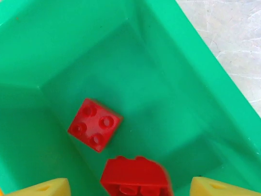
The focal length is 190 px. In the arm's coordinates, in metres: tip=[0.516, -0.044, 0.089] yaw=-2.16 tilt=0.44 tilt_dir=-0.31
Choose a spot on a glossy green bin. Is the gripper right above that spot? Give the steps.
Glossy green bin: pixel (22, 48)
Going straight down, the gripper lands at: (137, 162)
Error right in the image ≈ -0.063 m
Error up in the image ≈ 0.076 m
Image right, in the arm's axes = (cos(yaw), sin(yaw)) = (cos(-2.16), sin(-2.16)) = (-0.556, -0.831)
Image up, in the arm's axes = (-sin(yaw), cos(yaw)) = (0.831, -0.556)
Move = error right × image right + error up × image up = -0.063 × (-0.556, -0.831) + 0.076 × (0.831, -0.556) = (0.098, 0.010) m
Target = tip + move = (0.516, -0.044) + (0.098, 0.010) = (0.614, -0.034) m
Length of the move = √(0.098² + 0.010²) = 0.099 m
Lined up (within 0.02 m)? 0.099 ≥ 0.02, so no
